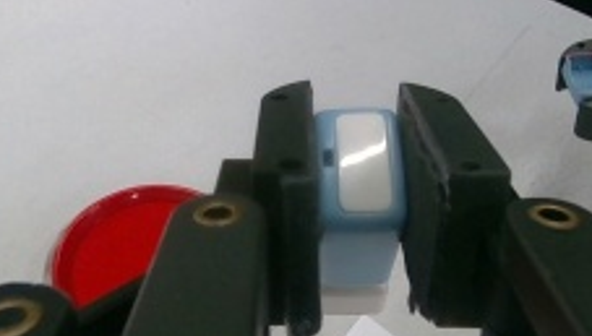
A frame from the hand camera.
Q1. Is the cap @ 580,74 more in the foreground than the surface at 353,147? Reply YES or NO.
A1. NO

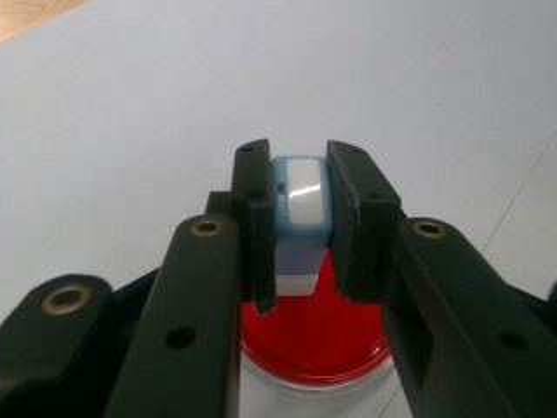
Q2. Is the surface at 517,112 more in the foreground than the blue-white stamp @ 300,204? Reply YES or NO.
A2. NO

